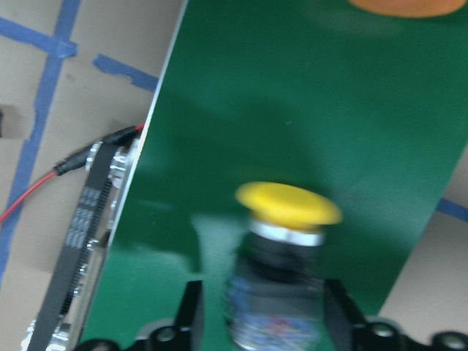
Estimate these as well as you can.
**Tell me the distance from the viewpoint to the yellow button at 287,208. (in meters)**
Roughly 0.156 meters from the viewpoint.

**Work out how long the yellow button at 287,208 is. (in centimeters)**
close to 5.5 centimeters

